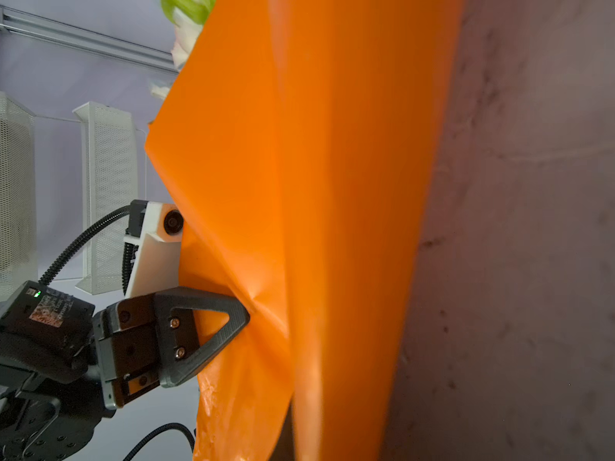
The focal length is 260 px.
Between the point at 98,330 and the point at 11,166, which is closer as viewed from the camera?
the point at 98,330

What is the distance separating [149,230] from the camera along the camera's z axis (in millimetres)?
220

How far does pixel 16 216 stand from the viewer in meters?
0.47

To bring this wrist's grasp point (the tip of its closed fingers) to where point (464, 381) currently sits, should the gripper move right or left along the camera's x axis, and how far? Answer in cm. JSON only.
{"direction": "right", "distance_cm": 3.8}

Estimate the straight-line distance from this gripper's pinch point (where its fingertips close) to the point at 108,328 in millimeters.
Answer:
175

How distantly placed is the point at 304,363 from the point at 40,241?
73.8 centimetres

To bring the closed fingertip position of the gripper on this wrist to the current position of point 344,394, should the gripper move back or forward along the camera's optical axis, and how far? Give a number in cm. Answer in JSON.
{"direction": "back", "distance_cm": 3.0}

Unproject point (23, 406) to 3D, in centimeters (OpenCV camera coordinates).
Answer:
(-24.6, 14.4, 23.9)

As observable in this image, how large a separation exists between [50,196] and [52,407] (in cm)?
48.7

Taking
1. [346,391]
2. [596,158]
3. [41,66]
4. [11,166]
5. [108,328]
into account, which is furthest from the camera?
[41,66]

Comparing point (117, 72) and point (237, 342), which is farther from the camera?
point (117, 72)

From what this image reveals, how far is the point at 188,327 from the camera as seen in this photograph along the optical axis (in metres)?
0.21

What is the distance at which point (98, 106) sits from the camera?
18.42 inches

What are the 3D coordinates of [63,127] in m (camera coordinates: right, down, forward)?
(-0.508, -0.203, 0.556)

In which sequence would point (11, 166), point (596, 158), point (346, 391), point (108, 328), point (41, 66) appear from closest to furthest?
1. point (596, 158)
2. point (346, 391)
3. point (108, 328)
4. point (11, 166)
5. point (41, 66)

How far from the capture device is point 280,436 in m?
0.06

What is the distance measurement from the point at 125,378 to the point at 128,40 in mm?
676

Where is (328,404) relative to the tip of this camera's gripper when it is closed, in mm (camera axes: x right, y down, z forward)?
(3, -8, -31)

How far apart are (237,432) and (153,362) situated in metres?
0.08

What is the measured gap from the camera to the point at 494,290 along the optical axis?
59 millimetres

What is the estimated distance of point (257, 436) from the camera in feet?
0.55

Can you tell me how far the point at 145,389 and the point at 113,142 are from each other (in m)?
0.47

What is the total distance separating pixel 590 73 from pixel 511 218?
2.7 cm

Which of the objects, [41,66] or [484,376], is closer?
[484,376]

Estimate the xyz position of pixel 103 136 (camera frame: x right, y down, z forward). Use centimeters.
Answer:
(-36.7, -15.9, 47.9)

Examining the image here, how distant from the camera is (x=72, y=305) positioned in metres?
0.23

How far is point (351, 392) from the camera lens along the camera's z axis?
0.215 ft
